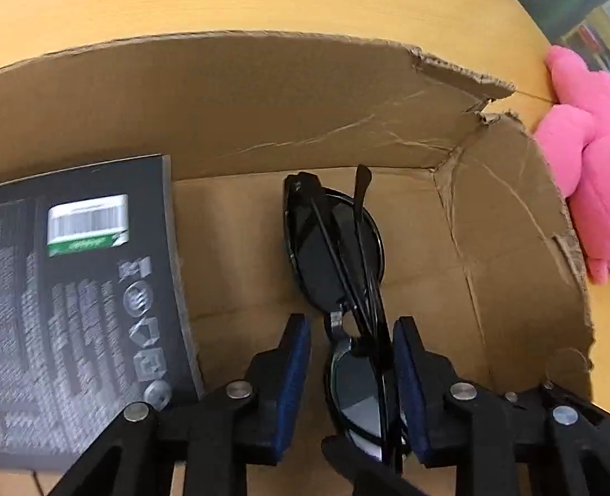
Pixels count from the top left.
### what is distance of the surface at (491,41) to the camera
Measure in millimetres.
approximately 320 mm

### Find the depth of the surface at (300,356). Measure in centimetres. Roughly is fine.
approximately 10 cm

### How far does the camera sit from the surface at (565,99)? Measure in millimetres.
approximately 299 mm

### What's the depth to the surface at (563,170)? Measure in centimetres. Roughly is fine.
approximately 22 cm

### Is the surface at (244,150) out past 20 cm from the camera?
no

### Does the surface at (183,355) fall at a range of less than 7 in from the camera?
yes

